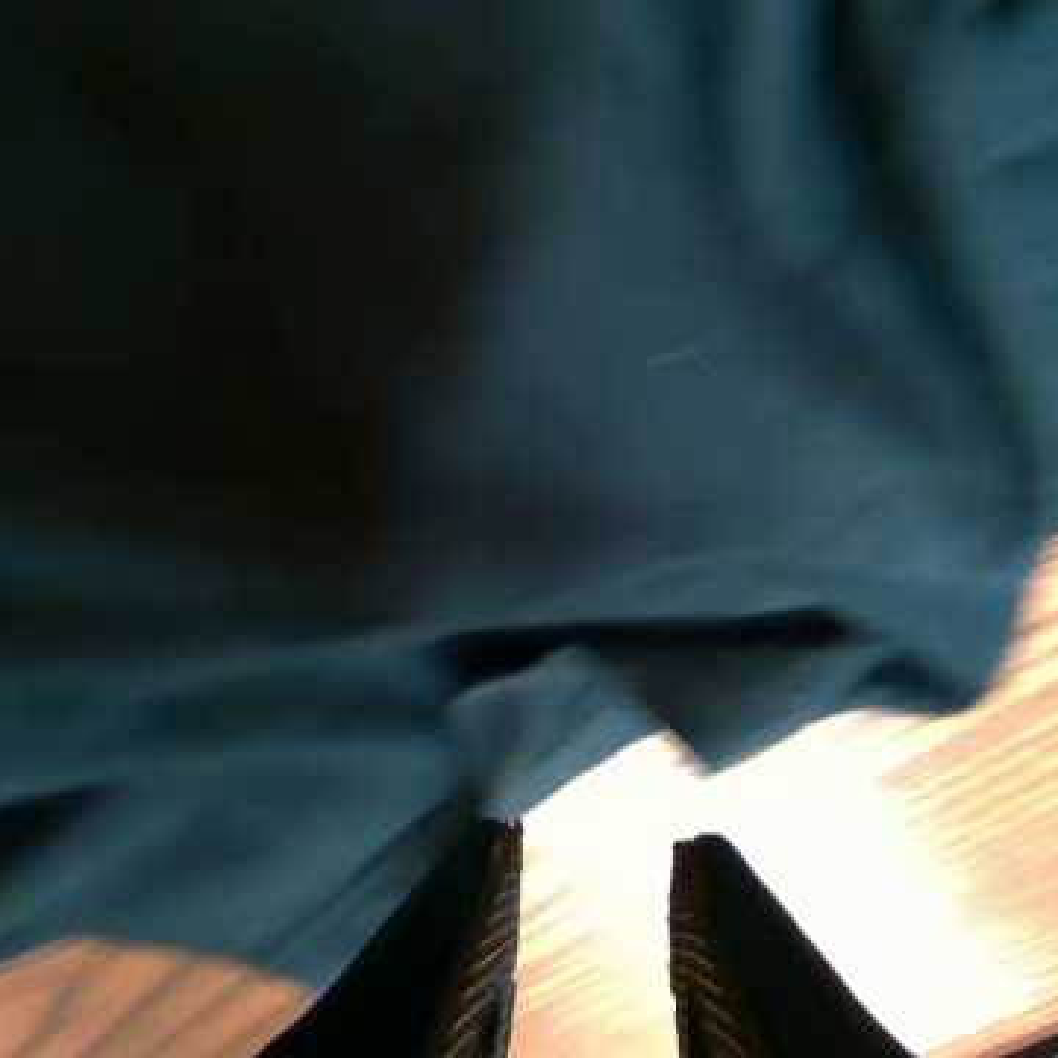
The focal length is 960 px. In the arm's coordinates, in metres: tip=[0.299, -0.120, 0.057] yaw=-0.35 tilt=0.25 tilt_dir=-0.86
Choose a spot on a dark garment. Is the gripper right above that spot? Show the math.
Dark garment: at (368, 398)
Spot straight below the gripper: (508, 526)
Error right in the image ≈ -0.019 m
Error up in the image ≈ 0.023 m
Image right, in the arm's axes = (cos(yaw), sin(yaw)) = (cos(-0.35), sin(-0.35)) = (0.939, -0.343)
Image up, in the arm's axes = (-sin(yaw), cos(yaw)) = (0.343, 0.939)
Move = error right · image right + error up · image up = -0.019 · (0.939, -0.343) + 0.023 · (0.343, 0.939) = (-0.010, 0.028) m
New position = tip + move = (0.299, -0.120) + (-0.010, 0.028) = (0.289, -0.092) m
Length of the move = √((-0.010)² + 0.028²) = 0.030 m
Lined up (within 0.02 m)? 0.030 ≥ 0.02, so no
